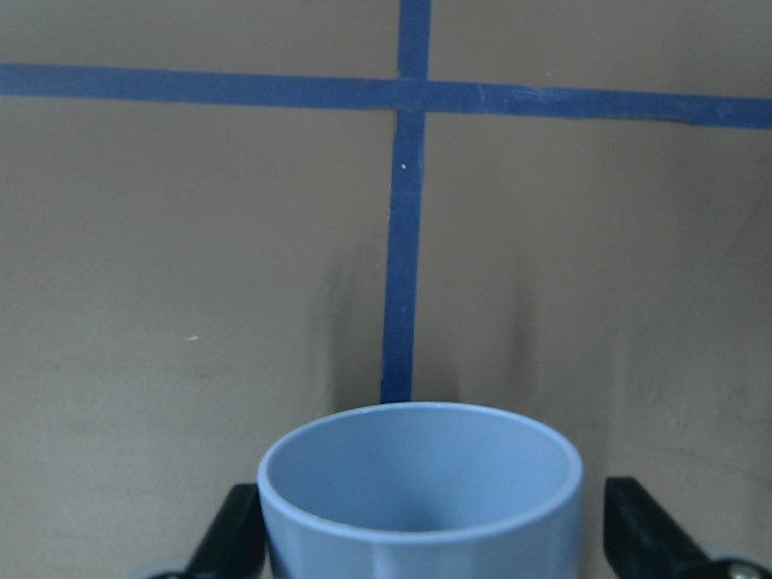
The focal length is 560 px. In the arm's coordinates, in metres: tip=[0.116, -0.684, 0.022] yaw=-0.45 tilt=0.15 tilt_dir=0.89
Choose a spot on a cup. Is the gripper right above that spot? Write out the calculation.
Cup: at (405, 489)
Where the gripper would land: (430, 493)
Gap right in the picture ≈ -0.007 m
Gap up in the picture ≈ -0.002 m
Picture right, in the arm's axes = (cos(yaw), sin(yaw)) = (cos(-0.45), sin(-0.45)) = (0.900, -0.435)
Picture up, in the arm's axes = (-sin(yaw), cos(yaw)) = (0.435, 0.900)
Move = gap right × picture right + gap up × picture up = -0.007 × (0.900, -0.435) + (-0.002) × (0.435, 0.900) = (-0.007, 0.001) m
Goal = tip + move = (0.116, -0.684) + (-0.007, 0.001) = (0.109, -0.683) m
Distance to move = √((-0.007)² + 0.001²) = 0.007 m
Lined up (within 0.02 m)? 0.007 < 0.02, so yes
